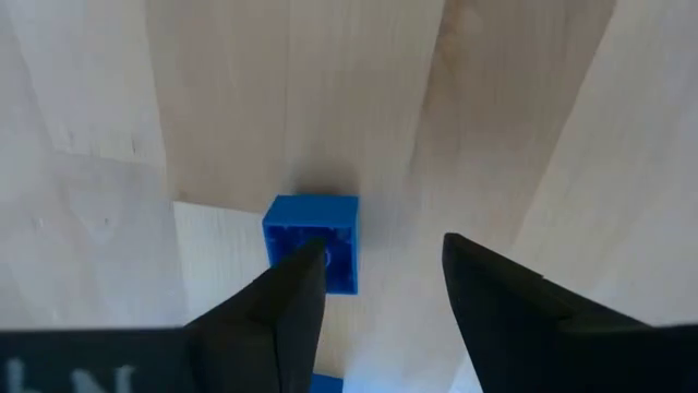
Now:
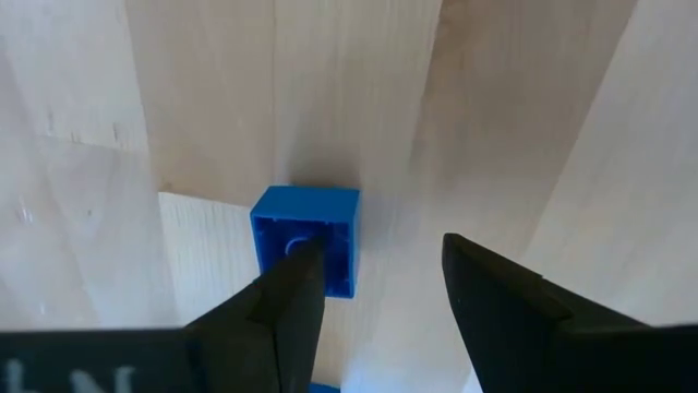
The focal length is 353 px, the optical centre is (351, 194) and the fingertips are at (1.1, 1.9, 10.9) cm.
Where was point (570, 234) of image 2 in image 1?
[552, 230]
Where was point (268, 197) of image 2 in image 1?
[278, 206]
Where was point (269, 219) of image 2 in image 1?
[280, 227]
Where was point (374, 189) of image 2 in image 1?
[373, 195]
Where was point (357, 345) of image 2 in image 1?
[359, 339]
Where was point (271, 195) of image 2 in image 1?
[280, 205]
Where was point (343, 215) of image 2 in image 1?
[346, 220]
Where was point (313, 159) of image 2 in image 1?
[318, 169]
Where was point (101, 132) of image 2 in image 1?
[120, 147]
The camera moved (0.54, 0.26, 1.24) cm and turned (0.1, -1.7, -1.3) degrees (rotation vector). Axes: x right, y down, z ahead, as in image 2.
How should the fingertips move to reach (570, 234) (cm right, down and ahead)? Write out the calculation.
Same point in image 1: (552, 230)
Lens distortion: small
Without the rotation = (552, 230) rotated by (-0.1, 1.7, 1.3) degrees = (565, 236)
Shift in x = 565 - 570 = -5 px, too small to triangulate
Estimated depth ~ 12.8 cm
Right of the camera = (x - centre x) * depth / focal length = (570 - 351) * 12.8 / 353 = 7.9 cm
Down from the camera = (y - centre y) * depth / focal length = (234 - 194) * 12.8 / 353 = 1.5 cm
From the fingertips = (right, down, depth) - fingertips = (7.9, 1.5, 12.8) - (1.1, 1.9, 10.9) = (6.8, -0.4, 1.9) cm
Would the fingertips close on that exact spot? no
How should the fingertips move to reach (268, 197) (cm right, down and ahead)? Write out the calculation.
Same point in image 1: (278, 206)
Lens distortion: small
Without the rotation = (278, 206) rotated by (-0.1, 1.7, 1.3) degrees = (289, 205)
Shift in x = 289 - 268 = 21 px
Pixels from centre = 289 - 351 = -62 px
Depth = (focal length * move right - pixels from centre * move ahead) / shift = (353 * 0.54 - (-62) * 1.24) / 21 = (190.62 - (-76.88)) / 21 = 267.5 / 21 = 12.7 cm
Right of the camera = (x - centre x) * depth / focal length = (268 - 351) * 12.7 / 353 = -3.0 cm
Down from the camera = (y - centre y) * depth / focal length = (197 - 194) * 12.7 / 353 = 0.1 cm
From the fingertips = (right, down, depth) - fingertips = (-3.0, 0.1, 12.7) - (1.1, 1.9, 10.9) = (-4.1, -1.8, 1.8) cm
Would the fingertips close on that exact spot? no
